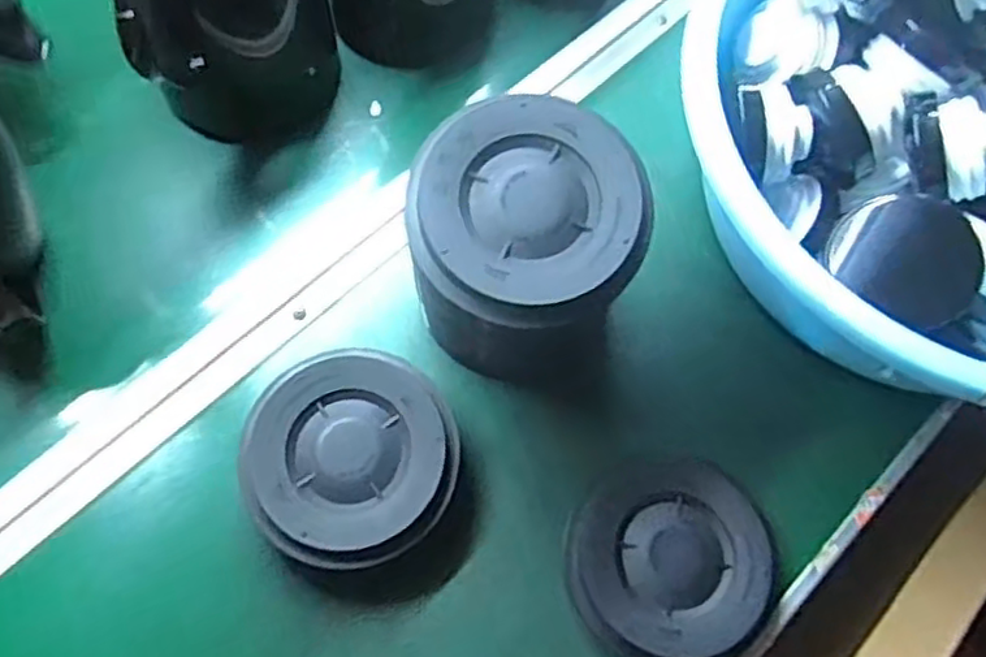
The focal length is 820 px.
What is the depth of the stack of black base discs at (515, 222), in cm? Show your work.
Edges: (524, 94), (524, 384)
True size ~ 16.6 cm
Apparent size = 384 - 94 = 290 px
Distance from the camera = focal length * true size / apparent size = 820 * 16.6 / 290 = 46.9 cm
